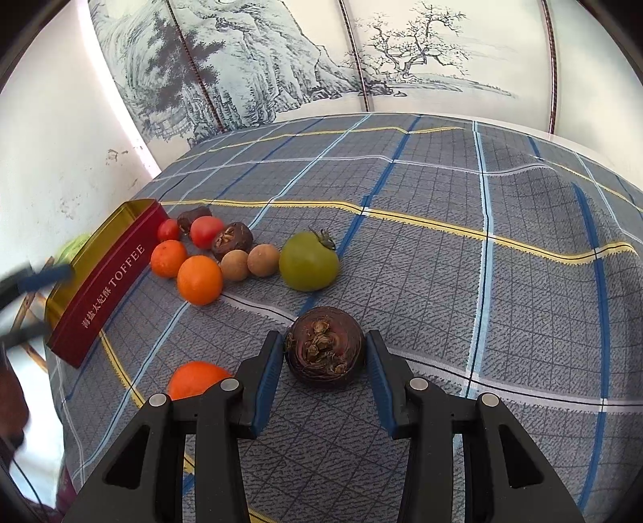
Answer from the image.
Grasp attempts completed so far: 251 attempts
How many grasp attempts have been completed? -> 251 attempts
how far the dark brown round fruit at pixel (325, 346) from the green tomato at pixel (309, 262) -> 5.3 centimeters.
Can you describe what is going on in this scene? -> A black two-fingered gripper is reaching over a cloth-covered table, with a dark purplish-brown round fruit just beyond its fingertips. Further back are red, orange, brown and green fruits or vegetables beside a red and gold box. Behind the table is a panel painted with mountains and a tree.
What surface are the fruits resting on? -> A table with a plaid cloth
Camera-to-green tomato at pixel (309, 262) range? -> 14.1 centimeters.
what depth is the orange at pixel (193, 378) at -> 9.8 centimeters.
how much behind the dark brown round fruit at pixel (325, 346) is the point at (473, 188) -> 8.7 centimeters.
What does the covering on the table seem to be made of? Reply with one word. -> Fabric
